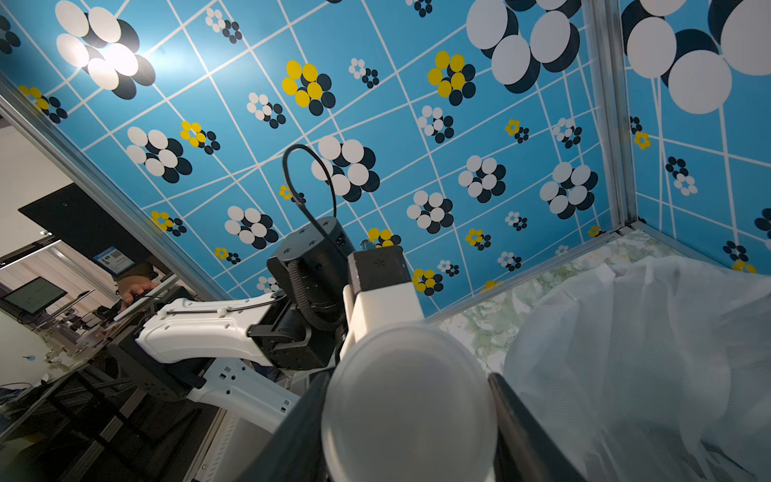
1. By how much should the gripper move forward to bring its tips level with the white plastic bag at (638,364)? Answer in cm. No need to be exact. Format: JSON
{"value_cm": 15}
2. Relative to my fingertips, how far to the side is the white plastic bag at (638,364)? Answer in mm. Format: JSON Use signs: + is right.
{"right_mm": 268}
